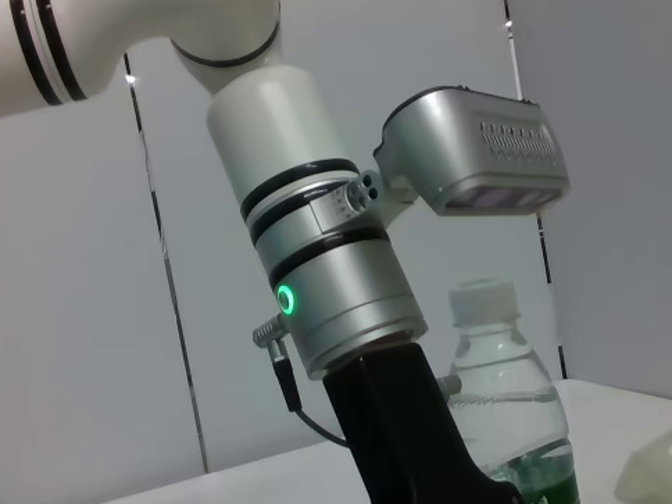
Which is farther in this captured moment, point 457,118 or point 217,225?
point 217,225

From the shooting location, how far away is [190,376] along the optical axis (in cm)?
83.4

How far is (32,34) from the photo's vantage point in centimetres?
37.5

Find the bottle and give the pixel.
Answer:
[519,474]

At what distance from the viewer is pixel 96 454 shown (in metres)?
0.808

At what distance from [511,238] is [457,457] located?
0.621 metres

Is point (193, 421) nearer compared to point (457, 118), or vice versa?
point (457, 118)

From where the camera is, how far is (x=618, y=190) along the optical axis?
799 millimetres

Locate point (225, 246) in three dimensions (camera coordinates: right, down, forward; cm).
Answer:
(-10.9, -0.5, 83.9)

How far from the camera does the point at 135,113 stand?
811 mm

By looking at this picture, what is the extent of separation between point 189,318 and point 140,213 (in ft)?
0.368

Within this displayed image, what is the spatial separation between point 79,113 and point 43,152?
0.159 feet

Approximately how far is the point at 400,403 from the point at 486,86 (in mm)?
643

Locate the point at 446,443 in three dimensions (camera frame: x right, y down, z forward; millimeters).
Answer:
(43, 75, 327)

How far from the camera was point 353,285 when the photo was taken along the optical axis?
13.41 inches

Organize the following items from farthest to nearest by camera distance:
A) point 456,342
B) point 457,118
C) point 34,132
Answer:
point 456,342 > point 34,132 > point 457,118

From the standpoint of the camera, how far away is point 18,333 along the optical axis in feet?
2.581

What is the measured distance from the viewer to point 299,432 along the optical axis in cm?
86.6
